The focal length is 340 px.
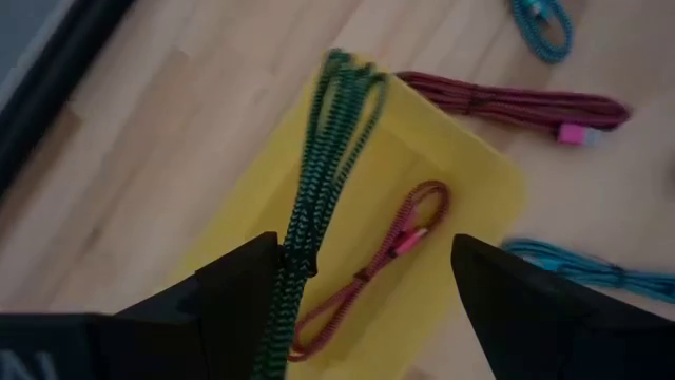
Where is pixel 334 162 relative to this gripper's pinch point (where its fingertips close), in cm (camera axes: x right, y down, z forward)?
(-1.2, -3.0, 0.8)

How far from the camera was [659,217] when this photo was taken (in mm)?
244

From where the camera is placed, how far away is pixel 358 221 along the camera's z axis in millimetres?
237

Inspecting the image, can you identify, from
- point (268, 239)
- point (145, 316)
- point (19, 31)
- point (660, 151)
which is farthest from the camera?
point (660, 151)

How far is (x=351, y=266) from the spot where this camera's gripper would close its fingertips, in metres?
0.132

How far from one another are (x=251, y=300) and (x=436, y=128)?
0.634 feet

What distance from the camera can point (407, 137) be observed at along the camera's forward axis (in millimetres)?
238

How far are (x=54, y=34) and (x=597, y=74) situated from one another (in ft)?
1.220

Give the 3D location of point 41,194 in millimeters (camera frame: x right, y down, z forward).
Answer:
(-204, 1, 231)

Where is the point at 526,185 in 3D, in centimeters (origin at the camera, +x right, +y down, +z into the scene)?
(13.2, -0.6, 24.1)

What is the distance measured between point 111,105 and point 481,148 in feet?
0.847

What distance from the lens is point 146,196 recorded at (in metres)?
0.233

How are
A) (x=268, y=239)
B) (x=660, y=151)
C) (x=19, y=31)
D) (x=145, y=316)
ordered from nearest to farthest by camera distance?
(x=145, y=316) < (x=268, y=239) < (x=19, y=31) < (x=660, y=151)

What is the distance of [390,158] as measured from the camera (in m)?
0.238

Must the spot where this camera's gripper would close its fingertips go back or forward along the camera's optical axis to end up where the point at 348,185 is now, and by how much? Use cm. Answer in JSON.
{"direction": "forward", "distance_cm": 12.7}

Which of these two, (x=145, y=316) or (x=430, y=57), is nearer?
(x=145, y=316)

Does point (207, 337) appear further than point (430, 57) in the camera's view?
No

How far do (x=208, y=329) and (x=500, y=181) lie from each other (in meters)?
0.228

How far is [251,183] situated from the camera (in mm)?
235

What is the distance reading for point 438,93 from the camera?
232mm

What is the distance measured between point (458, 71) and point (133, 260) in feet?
0.857

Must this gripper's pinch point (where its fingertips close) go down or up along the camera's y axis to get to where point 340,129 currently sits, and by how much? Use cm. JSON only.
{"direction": "up", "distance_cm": 4.1}

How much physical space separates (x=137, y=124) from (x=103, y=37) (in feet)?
0.207

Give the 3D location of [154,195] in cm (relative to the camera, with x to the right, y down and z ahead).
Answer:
(-12.7, 0.2, 23.4)

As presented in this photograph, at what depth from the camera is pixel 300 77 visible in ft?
0.774

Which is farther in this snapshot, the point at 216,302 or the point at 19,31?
the point at 19,31

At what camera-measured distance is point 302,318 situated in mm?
236
